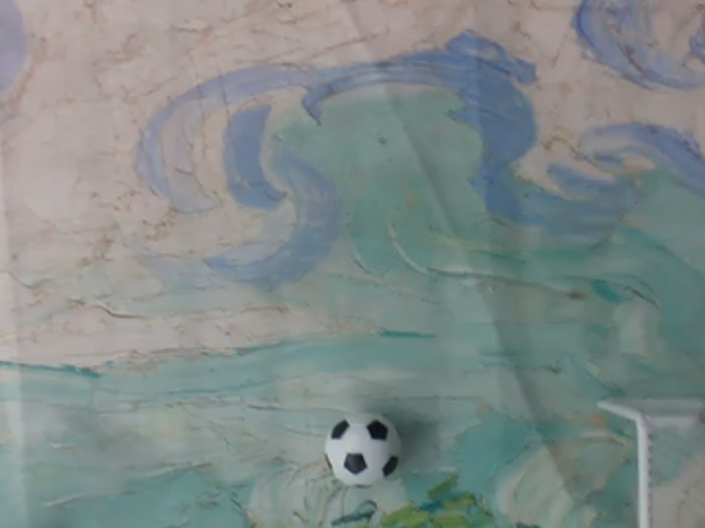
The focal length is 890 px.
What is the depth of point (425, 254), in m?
0.42
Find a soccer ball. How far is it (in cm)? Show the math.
Location: (362, 442)
Edges: (325, 450), (397, 450)
Size in the image = 397 - 325 = 72 px
Actual size ≈ 3.2 cm
Distance = focal length × actual size / size in the image = 890 × 3.2 / 72 = 39.6 cm
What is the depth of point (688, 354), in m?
0.42
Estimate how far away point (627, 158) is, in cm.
42.0
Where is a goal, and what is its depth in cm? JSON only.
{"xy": [680, 495], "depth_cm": 42.3}
